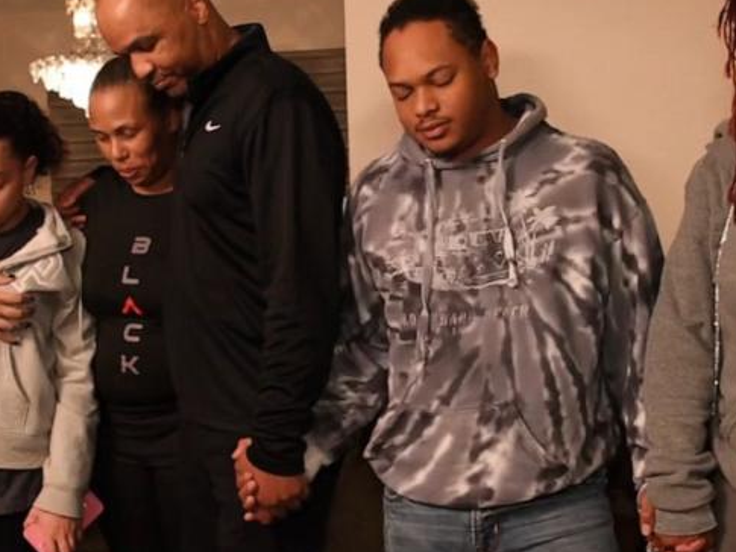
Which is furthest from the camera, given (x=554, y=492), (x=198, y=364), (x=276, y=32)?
(x=276, y=32)

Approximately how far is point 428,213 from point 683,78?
34.9 inches

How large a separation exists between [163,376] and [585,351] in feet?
2.50

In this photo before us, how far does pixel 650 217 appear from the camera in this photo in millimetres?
1474

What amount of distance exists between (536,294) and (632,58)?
0.90m

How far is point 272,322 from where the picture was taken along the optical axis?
1515mm

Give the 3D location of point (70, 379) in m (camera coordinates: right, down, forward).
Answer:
(-0.52, 0.18, 1.90)

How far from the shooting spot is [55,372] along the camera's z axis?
1.93m

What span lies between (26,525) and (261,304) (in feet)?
2.03

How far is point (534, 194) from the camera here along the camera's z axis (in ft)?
4.71

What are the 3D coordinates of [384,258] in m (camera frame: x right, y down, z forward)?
(0.02, -0.02, 1.50)

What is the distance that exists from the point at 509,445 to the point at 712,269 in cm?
34

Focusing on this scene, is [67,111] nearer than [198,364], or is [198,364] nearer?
[198,364]

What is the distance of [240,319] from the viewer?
1.60 m

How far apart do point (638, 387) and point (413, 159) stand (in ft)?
1.45

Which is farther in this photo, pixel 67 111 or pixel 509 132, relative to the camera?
pixel 67 111

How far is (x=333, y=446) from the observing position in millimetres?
1591

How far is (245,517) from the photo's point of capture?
5.16 ft

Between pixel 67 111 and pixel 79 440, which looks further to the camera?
pixel 67 111

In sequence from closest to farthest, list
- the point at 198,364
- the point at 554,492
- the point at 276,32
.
the point at 554,492, the point at 198,364, the point at 276,32

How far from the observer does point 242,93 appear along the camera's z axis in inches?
63.0

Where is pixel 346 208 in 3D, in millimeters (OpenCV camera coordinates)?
(-31, -100, 1598)

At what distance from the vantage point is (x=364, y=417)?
1.60 meters
